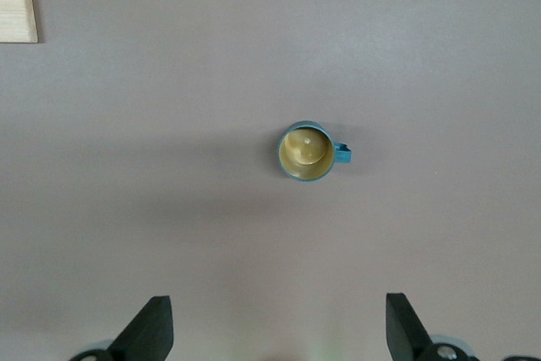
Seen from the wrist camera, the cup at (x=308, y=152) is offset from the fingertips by 2 centimeters to the right.
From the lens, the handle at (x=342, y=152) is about 57 centimeters away.
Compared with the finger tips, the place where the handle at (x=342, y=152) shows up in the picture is higher.
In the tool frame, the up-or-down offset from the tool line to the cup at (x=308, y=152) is 4 centimeters up.
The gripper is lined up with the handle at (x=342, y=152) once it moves 7 centimeters to the right and 4 centimeters up.
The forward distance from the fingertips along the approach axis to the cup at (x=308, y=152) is 44 centimeters.
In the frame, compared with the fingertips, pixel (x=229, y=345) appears lower.
